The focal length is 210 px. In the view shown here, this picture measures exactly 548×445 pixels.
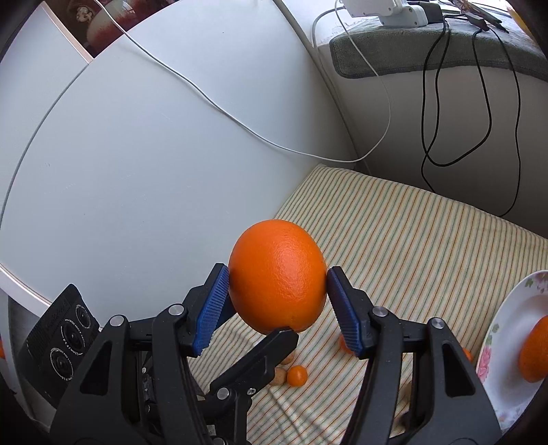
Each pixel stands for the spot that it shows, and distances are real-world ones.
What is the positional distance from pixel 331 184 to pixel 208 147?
0.675ft

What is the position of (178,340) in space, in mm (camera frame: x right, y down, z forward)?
(-34, 43, 58)

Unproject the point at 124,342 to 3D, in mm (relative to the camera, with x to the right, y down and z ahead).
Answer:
(-52, 44, 49)

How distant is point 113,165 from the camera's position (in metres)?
0.19

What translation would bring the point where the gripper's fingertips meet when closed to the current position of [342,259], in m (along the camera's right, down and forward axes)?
(0.086, 0.020, 0.132)

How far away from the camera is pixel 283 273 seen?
96 mm

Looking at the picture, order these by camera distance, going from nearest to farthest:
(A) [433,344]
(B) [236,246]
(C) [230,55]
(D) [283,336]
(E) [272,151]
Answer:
(A) [433,344]
(D) [283,336]
(B) [236,246]
(C) [230,55]
(E) [272,151]

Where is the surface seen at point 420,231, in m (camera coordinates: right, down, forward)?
(0.182, 0.019, 0.219)

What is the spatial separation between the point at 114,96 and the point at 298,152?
1.007 feet

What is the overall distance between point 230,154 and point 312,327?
26.0 cm

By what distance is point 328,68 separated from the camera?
0.32 m

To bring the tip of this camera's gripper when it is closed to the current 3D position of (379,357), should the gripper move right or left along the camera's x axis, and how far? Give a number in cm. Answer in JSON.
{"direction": "right", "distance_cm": 3.0}

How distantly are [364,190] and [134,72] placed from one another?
365mm

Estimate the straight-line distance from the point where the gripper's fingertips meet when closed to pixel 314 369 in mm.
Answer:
159

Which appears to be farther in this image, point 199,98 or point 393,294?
point 199,98

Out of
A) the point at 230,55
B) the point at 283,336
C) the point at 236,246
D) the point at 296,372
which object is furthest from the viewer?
the point at 230,55

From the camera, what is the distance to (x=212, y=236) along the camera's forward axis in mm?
316

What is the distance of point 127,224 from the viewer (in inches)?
8.86

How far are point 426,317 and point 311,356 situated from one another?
139 mm

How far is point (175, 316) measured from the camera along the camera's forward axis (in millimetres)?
66

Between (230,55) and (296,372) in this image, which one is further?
(230,55)

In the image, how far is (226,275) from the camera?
10.7 centimetres

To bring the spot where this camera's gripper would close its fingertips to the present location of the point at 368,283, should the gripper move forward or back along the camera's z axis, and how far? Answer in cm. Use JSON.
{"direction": "forward", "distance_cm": 9.6}

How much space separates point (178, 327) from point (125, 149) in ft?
0.77

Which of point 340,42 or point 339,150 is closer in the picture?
point 340,42

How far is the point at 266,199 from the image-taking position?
0.36 metres

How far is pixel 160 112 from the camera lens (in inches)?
8.37
